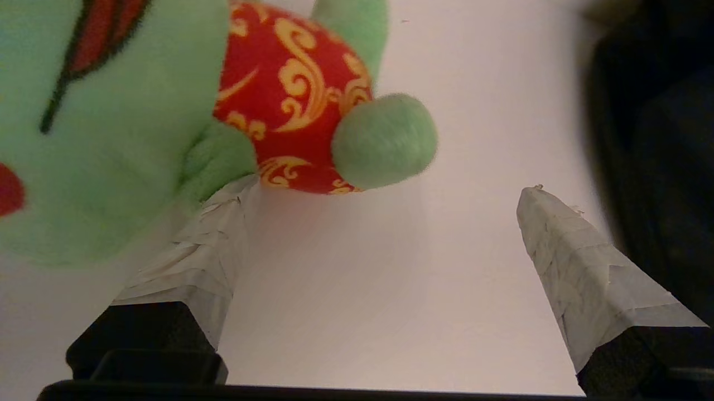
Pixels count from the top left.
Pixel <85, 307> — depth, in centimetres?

14 centimetres

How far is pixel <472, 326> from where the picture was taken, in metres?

0.22 metres

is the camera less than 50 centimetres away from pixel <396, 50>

yes

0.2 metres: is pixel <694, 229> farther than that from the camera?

yes

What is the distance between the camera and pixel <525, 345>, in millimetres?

230 millimetres

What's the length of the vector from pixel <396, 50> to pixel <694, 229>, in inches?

10 inches

